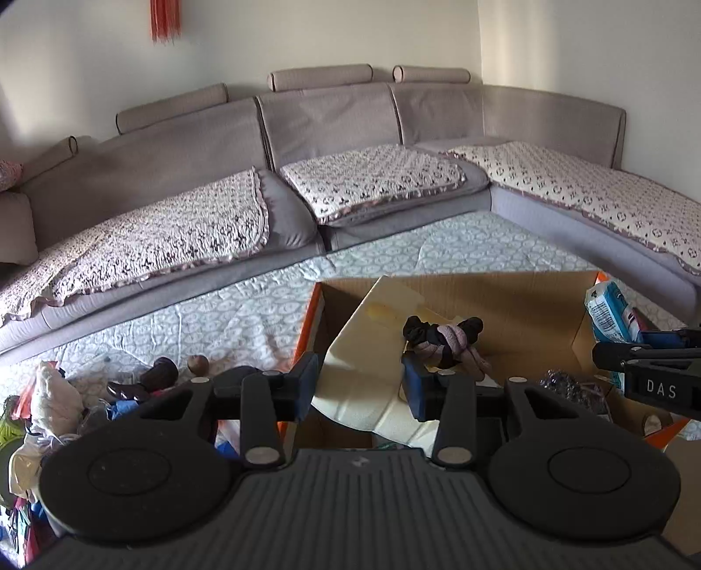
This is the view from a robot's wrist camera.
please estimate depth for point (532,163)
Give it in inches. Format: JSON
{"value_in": 45.2}

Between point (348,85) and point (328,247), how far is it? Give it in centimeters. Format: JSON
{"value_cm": 100.7}

